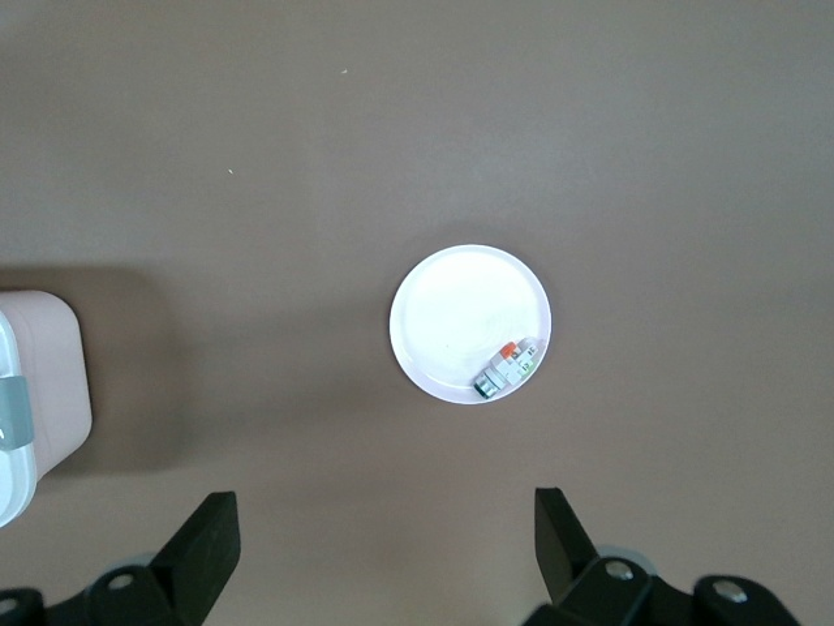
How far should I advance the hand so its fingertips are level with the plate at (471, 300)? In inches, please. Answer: 16.9
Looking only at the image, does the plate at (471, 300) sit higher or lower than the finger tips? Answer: higher
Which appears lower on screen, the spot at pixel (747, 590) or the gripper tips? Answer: the spot at pixel (747, 590)
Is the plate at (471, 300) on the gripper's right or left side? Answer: right
